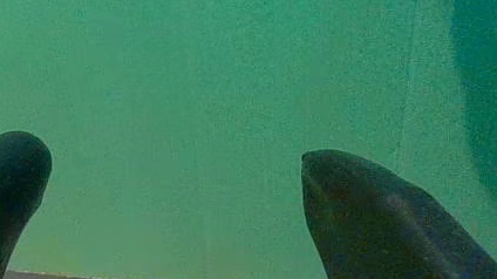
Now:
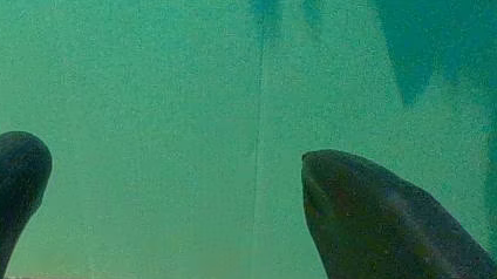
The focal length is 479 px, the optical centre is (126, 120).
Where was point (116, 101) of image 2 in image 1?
[243, 99]
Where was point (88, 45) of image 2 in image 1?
[213, 39]
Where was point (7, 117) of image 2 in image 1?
[124, 120]
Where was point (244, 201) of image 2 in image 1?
hidden
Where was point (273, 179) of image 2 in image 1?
hidden
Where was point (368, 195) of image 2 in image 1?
on the gripper
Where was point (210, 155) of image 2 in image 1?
hidden
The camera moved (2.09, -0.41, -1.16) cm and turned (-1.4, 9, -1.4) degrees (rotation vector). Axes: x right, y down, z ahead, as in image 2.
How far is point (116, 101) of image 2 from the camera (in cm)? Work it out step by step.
Same point in image 1: (243, 99)
Lens distortion: small
With the camera's turn undone = (243, 99) rotated by (1.4, -9, 1.4) degrees = (166, 90)
Disparity in x = 166 - 116 = 50 px
Pixels from centre = 166 - 126 = 40 px
Depth = (focal length * move right - pixels from centre * move ahead) / disparity = (479 * 2.09 - 40 * (-1.16)) / 50 = (1001.11 - (-46.4)) / 50 = 1047.51 / 50 = 21.0 cm
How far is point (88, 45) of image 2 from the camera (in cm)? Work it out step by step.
Same point in image 1: (213, 39)
Lens distortion: small
With the camera's turn undone = (213, 39) rotated by (1.4, -9, 1.4) degrees = (139, 30)
Disparity in x = 139 - 88 = 51 px
Pixels from centre = 139 - 126 = 13 px
Depth = (focal length * move right - pixels from centre * move ahead) / disparity = (479 * 2.09 - 13 * (-1.16)) / 51 = (1001.11 - (-15.08)) / 51 = 1016.19 / 51 = 19.9 cm
